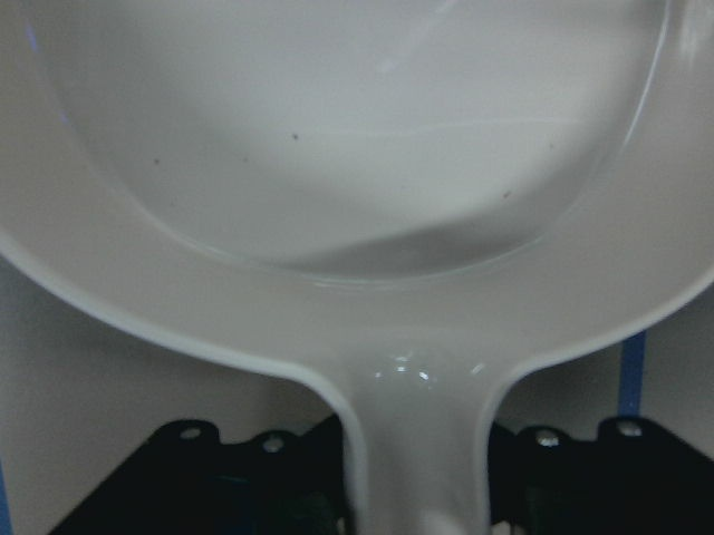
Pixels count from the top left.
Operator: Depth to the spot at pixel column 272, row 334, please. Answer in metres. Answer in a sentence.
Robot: The depth of the spot at pixel column 272, row 334 is 0.140 m.
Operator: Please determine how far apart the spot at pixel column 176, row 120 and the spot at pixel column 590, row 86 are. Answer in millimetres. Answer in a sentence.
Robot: The distance separating the spot at pixel column 176, row 120 and the spot at pixel column 590, row 86 is roughly 145 mm.
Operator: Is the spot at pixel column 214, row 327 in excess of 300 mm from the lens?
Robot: Nope.
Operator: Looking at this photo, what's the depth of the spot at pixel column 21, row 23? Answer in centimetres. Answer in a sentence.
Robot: In camera coordinates, the spot at pixel column 21, row 23 has a depth of 14.7 cm.
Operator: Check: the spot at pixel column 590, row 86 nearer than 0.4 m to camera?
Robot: Yep.
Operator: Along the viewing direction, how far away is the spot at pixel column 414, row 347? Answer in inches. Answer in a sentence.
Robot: The distance from the camera to the spot at pixel column 414, row 347 is 5.3 in.
